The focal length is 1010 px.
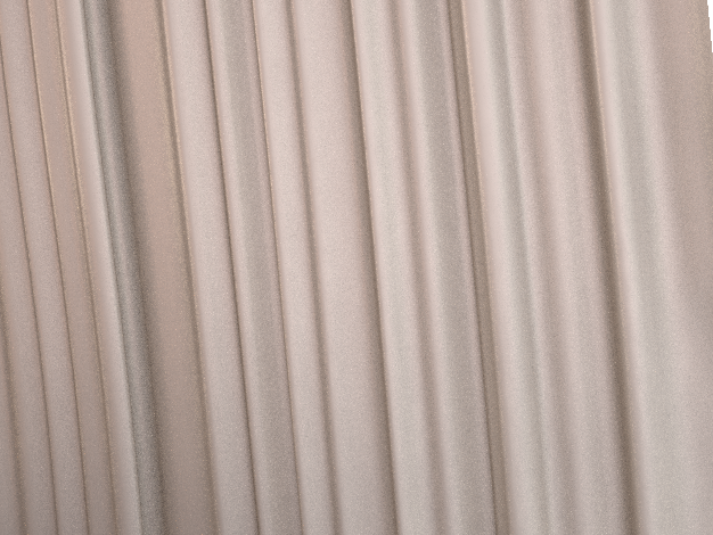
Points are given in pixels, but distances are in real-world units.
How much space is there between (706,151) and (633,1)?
0.13 metres

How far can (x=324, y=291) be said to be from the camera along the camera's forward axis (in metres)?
0.97

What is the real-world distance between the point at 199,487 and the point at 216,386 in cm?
13

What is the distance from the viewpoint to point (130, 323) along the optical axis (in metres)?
1.17

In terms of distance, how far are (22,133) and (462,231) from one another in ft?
1.93

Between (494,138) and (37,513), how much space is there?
800mm

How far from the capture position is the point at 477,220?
88 centimetres

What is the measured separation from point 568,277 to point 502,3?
0.24 m

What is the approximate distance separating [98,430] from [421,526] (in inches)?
17.4

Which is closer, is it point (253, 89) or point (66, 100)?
point (253, 89)

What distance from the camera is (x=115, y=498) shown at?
1.19 meters

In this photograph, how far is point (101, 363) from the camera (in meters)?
1.16

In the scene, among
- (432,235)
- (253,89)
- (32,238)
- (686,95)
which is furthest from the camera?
(32,238)

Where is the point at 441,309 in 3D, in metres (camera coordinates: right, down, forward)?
(0.08, 0.04, 0.92)

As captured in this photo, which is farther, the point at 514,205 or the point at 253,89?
the point at 253,89

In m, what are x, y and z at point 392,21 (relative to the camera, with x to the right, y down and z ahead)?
(0.03, -0.22, 0.90)

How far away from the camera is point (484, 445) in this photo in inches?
37.1

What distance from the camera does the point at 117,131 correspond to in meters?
1.14

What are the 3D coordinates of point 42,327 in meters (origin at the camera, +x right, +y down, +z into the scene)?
(-0.38, 0.07, 1.23)

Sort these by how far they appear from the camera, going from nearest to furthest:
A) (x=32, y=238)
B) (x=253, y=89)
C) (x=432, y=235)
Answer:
(x=432, y=235), (x=253, y=89), (x=32, y=238)

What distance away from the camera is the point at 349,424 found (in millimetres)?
984

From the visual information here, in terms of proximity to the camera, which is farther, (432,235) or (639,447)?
(432,235)

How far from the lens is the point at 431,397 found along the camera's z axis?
3.07ft
